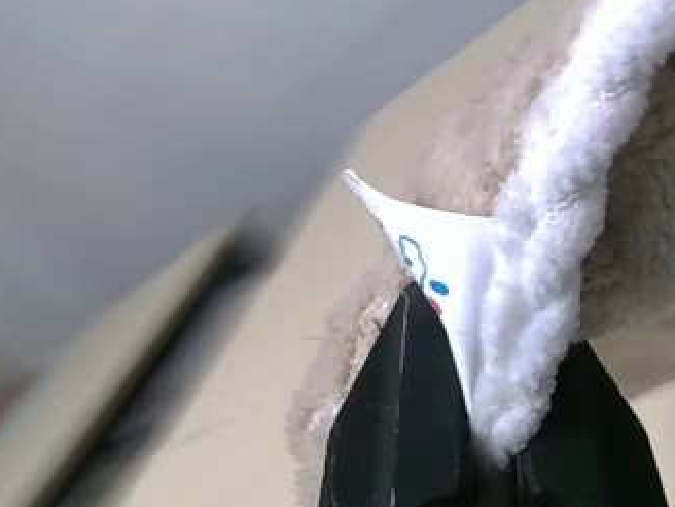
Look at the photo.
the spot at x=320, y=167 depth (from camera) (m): 1.6
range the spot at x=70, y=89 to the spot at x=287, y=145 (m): 0.5
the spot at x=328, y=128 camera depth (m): 1.5
